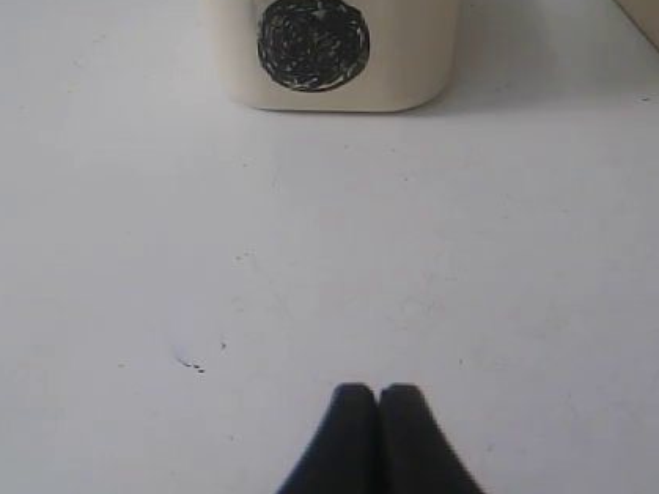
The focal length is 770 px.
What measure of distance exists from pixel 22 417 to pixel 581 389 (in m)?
0.223

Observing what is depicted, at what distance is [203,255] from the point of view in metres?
0.390

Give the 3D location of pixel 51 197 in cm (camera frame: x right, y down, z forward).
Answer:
(-15.3, -2.7, 43.7)

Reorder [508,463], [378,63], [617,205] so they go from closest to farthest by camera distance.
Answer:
[508,463]
[617,205]
[378,63]

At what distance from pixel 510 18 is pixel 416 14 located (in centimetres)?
19.1

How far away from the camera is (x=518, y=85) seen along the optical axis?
51.9cm

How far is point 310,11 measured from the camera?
1.460ft

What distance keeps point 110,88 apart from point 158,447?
30.9cm

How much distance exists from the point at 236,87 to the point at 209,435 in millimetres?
260

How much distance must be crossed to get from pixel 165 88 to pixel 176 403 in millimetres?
281

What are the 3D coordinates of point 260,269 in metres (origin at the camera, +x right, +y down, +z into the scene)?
(-0.034, 0.011, 0.380)

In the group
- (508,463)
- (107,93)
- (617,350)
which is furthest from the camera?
(107,93)

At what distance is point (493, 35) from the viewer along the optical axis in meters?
0.584

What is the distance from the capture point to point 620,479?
28.0 centimetres

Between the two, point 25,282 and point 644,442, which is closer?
point 644,442

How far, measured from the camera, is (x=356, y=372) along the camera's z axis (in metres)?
0.325

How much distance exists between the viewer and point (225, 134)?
1.586 feet

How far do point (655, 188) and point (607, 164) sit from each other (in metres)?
0.031

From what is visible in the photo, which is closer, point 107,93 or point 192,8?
point 107,93

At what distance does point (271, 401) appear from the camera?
1.033 ft

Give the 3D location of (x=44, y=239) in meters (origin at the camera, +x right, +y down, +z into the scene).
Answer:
(-0.145, -0.004, 0.405)

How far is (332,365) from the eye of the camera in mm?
329

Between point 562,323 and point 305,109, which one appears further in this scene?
point 305,109
